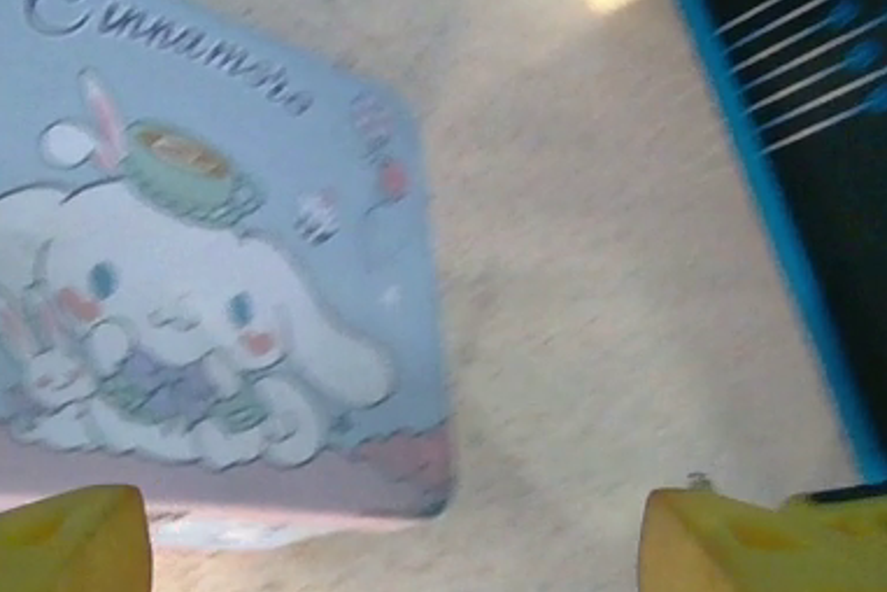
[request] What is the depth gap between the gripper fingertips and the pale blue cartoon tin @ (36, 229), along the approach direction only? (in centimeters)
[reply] Roughly 9.2 centimetres ahead of the tips.
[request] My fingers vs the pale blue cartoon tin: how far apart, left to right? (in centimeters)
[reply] My estimate is 7.3 centimetres to the left.
